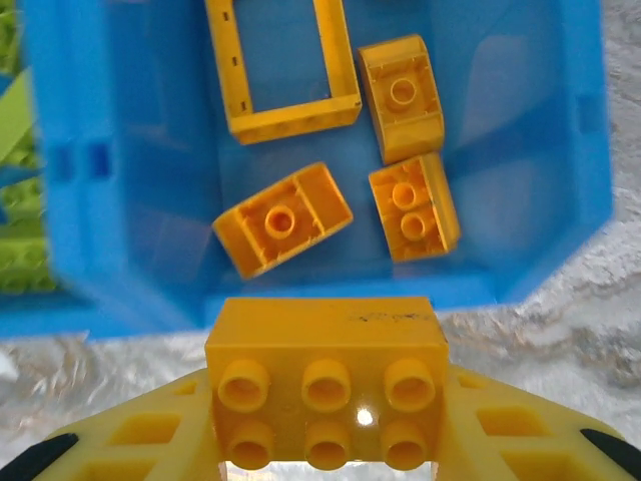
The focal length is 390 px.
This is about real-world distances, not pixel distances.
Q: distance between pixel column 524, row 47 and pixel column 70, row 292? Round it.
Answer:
9 inches
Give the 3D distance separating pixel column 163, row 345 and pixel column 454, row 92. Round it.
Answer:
8 inches
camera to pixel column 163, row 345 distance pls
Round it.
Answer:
9 inches
